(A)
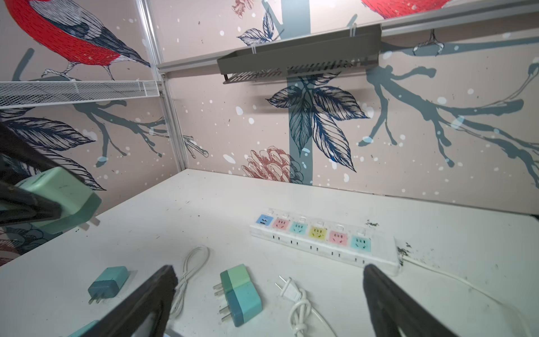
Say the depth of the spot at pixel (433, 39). approximately 17.5 inches
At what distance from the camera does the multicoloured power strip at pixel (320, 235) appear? approximately 15.6 inches
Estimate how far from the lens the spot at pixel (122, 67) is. approximately 26.9 inches
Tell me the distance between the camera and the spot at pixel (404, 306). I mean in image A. approximately 2.6 inches
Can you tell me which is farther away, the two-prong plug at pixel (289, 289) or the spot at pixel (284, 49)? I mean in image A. the spot at pixel (284, 49)
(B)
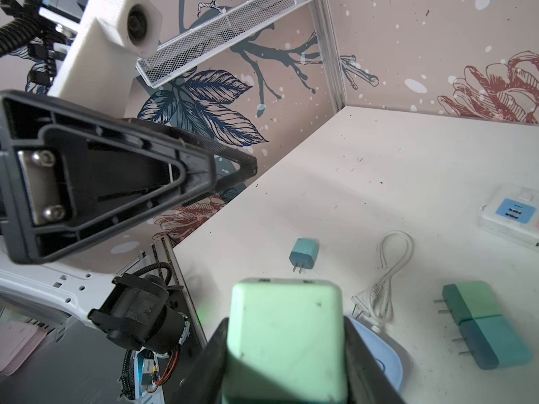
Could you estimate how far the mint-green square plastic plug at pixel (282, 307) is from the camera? approximately 3.0 inches
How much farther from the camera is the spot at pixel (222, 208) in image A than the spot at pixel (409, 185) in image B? 5.4 inches
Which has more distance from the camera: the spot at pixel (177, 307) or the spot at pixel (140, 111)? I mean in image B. the spot at pixel (140, 111)
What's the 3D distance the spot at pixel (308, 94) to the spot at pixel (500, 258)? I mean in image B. approximately 26.2 inches
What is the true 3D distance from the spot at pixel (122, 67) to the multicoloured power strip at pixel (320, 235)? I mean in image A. approximately 33.3 inches
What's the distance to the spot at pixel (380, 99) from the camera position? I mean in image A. approximately 20.9 inches
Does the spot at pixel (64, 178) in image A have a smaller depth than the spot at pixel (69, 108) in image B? no
